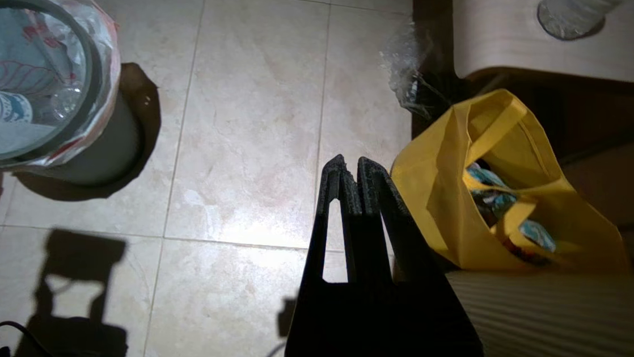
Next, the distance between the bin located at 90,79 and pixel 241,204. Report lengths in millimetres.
360 mm

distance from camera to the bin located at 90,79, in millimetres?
525 mm

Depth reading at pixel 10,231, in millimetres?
726 mm

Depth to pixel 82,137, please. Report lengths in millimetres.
532 mm

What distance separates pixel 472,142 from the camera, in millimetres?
579 mm

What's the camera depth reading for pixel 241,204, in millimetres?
779 mm

